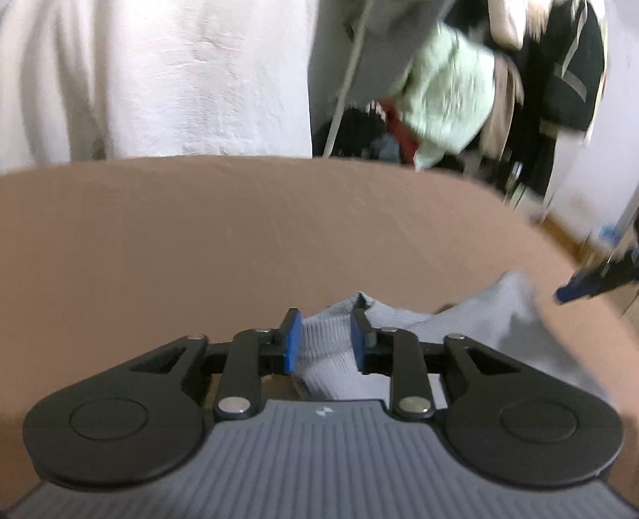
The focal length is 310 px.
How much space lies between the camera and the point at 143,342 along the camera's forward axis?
18.6 cm

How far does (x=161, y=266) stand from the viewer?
245 mm

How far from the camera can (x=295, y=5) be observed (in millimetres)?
478

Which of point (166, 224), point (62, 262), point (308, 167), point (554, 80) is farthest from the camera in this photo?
point (554, 80)

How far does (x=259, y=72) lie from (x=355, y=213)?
15.20 inches

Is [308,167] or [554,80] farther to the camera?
[554,80]

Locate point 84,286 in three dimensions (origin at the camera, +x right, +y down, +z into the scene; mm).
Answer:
(-196, 23, 199)

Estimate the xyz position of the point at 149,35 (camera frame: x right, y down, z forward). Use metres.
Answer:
(-0.307, -0.402, 0.372)

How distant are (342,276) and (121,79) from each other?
0.521 meters

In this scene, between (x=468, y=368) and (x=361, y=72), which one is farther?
(x=361, y=72)

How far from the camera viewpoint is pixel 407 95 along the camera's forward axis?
0.890 metres

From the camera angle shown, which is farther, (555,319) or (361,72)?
(361,72)

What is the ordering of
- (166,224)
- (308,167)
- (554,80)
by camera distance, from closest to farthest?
(166,224), (308,167), (554,80)

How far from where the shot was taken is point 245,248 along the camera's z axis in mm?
295

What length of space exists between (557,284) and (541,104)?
3.044ft

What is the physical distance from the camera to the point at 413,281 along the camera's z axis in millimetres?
322

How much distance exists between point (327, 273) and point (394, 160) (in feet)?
2.571

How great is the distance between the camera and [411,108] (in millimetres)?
911

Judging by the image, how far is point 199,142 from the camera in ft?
1.811

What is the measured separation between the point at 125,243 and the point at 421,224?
1.270ft

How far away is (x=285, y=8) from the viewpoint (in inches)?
18.63

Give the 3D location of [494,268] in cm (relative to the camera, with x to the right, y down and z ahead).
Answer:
(26.0, 1.4, 40.3)

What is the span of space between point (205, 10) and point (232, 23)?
0.217 ft
